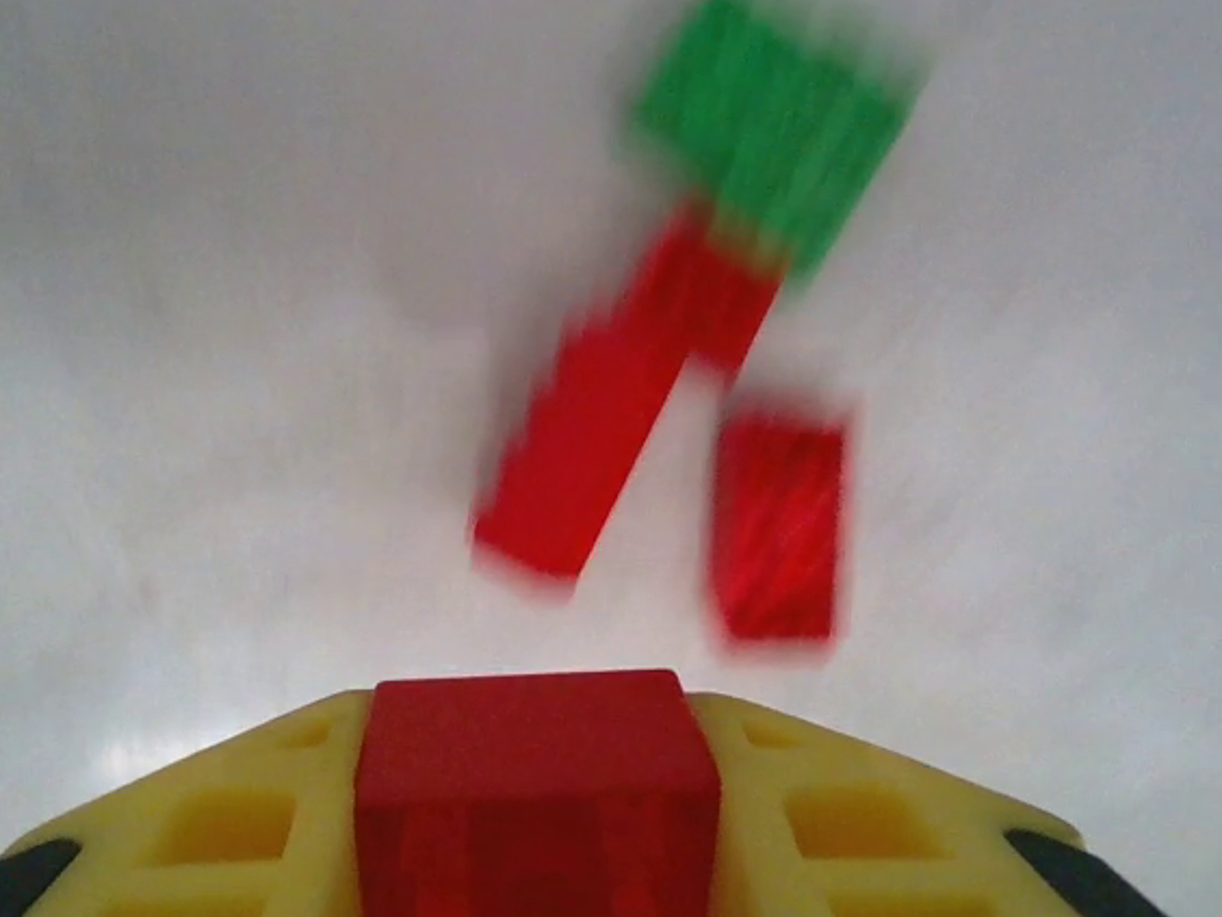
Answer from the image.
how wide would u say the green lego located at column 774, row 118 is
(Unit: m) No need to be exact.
0.06 meters
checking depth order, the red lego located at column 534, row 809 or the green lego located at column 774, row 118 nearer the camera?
the red lego
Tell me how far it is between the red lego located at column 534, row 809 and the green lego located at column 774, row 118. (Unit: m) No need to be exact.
0.19 meters
